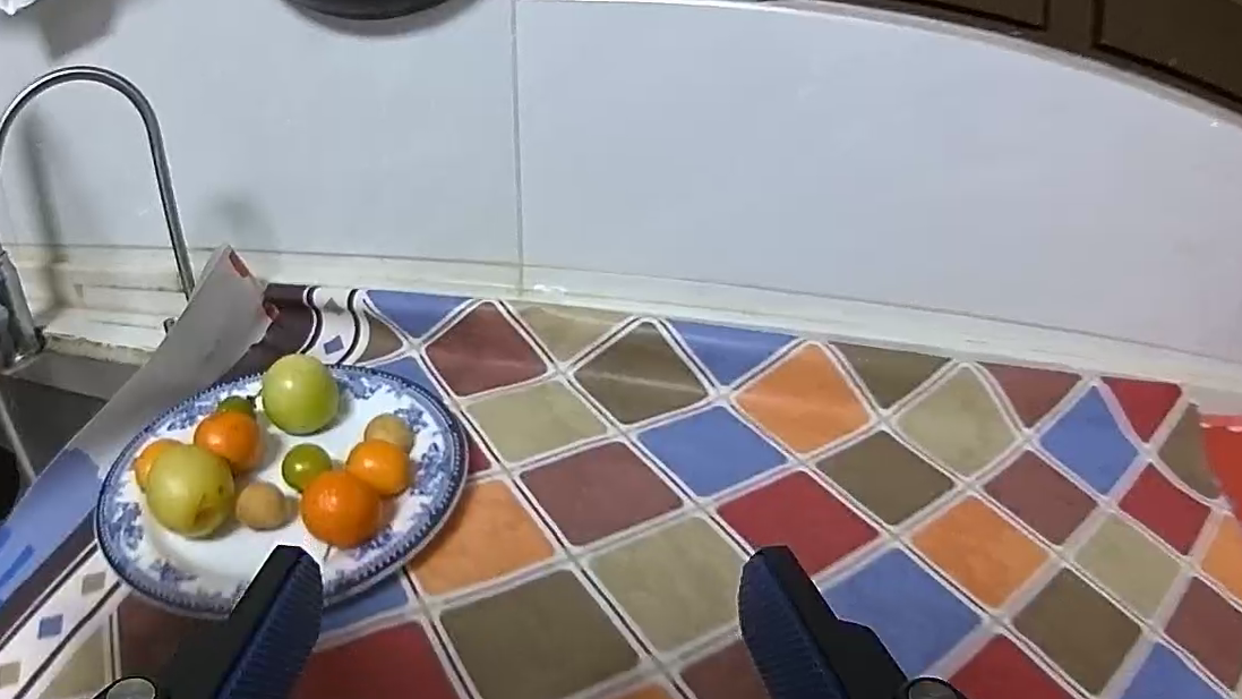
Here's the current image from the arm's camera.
Operator: If the photo is cropped starting at the lower edge, would the orange at (341, 511) be removed before the sink tap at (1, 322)?
1. yes 2. no
Robot: 1
Operator: After the wrist spins the camera 180 degrees about its viewing axis, where does the plate at (183, 572) appear, right or left?
1. left 2. right
Robot: 2
Operator: Before grasping, the arm should get the curved faucet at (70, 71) into the image centre. Should the camera yaw left or right?
1. left 2. right
Robot: 1
Operator: Which direction, left or right, in the image should the orange at (341, 511) be carried to place it onto the sink tap?
1. left 2. right
Robot: 1
Operator: Would a camera move just long enough to touch the sink tap be too short to touch the orange at (341, 511)?
1. yes 2. no
Robot: 2
Operator: With x increasing to the right across the image, is the x-coordinate of the sink tap greater than that of the orange at (341, 511)?
1. yes 2. no
Robot: 2
